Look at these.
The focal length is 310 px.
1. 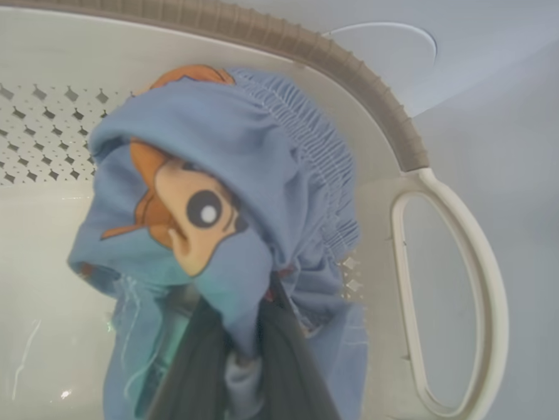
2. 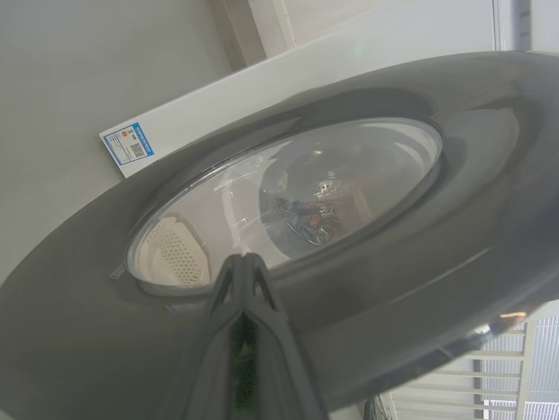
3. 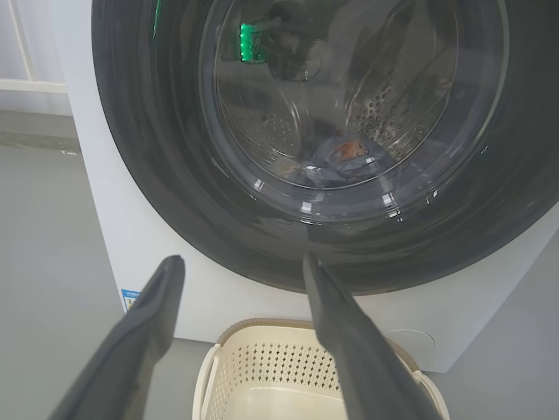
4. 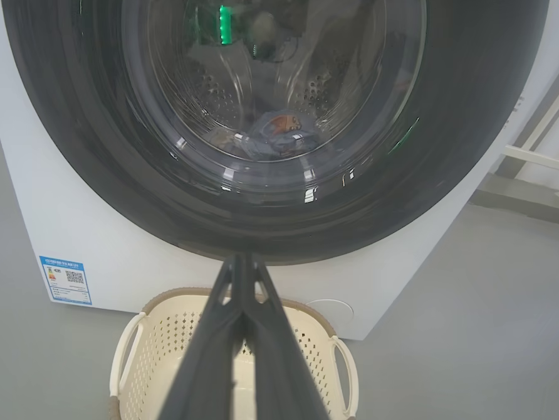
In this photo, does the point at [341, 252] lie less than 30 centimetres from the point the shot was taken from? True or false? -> False
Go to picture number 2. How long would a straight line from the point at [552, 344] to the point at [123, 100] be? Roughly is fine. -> 190 centimetres
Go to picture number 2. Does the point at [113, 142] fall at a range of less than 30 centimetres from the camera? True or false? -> False
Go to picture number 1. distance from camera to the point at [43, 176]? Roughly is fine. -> 18 centimetres
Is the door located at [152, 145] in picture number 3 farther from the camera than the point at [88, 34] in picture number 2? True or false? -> False
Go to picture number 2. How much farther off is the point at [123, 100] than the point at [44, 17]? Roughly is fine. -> 15 centimetres
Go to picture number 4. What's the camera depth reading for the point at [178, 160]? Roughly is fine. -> 37 centimetres
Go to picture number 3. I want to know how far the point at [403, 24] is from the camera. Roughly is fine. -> 31 centimetres
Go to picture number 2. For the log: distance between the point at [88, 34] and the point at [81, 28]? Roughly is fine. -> 2 centimetres
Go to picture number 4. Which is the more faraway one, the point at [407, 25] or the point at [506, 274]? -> The point at [506, 274]
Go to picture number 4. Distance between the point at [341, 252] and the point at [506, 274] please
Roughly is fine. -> 88 centimetres
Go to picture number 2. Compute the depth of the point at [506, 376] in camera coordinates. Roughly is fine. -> 150 centimetres
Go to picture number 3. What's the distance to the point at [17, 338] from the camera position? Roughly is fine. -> 51 centimetres
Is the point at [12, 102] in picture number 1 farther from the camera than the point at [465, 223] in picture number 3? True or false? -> False
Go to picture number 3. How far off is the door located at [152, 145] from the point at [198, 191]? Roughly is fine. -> 7 centimetres
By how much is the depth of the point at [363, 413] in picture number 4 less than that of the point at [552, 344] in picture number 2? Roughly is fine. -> 84 centimetres
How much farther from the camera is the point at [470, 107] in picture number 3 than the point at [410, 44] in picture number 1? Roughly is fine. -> 15 centimetres
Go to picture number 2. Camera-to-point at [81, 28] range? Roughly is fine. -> 65 centimetres
